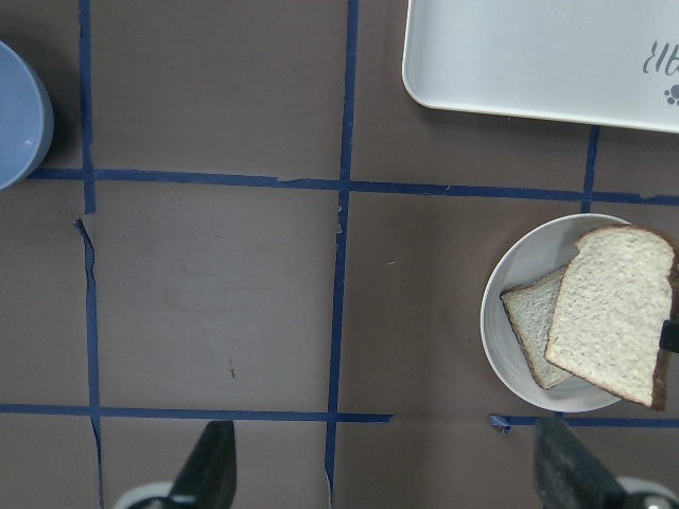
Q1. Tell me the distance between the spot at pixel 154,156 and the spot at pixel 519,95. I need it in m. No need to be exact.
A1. approx. 0.34 meters

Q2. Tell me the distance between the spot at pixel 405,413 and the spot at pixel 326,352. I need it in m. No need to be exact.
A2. approx. 0.11 meters

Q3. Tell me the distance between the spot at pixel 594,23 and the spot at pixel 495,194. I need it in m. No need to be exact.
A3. approx. 0.17 meters

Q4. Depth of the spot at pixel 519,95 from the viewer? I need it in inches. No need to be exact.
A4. approx. 18 inches

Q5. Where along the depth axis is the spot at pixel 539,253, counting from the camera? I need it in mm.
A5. approx. 479 millimeters

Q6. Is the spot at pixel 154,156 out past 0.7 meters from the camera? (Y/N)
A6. N

